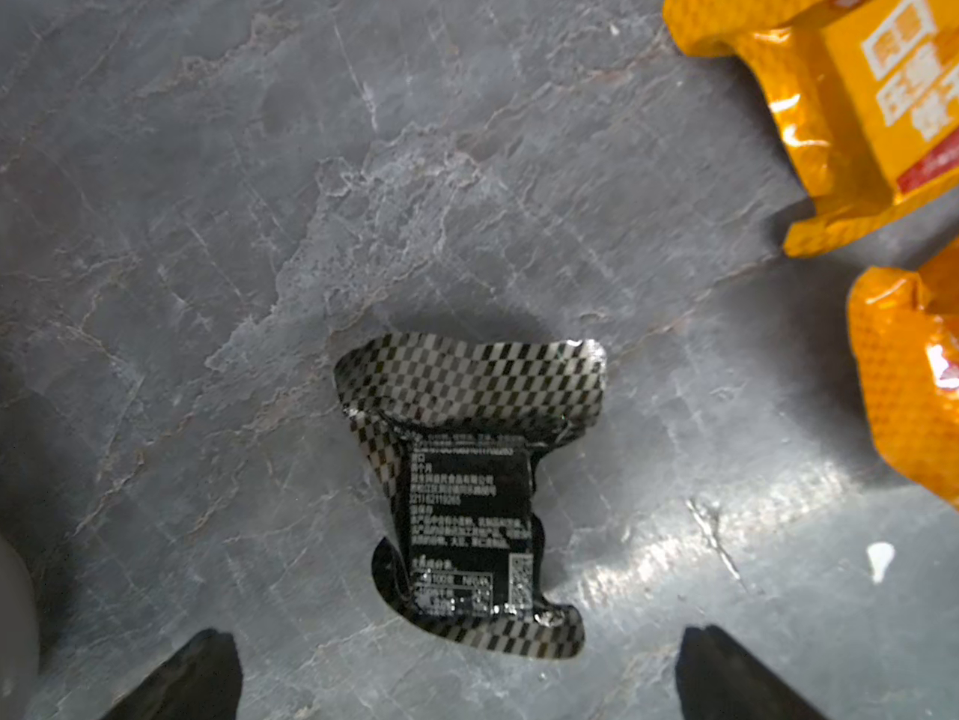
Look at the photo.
Query: Looking down the gripper's axis, how far ahead of the tips is the black cookie? Roughly is fine.
Result: 37 millimetres.
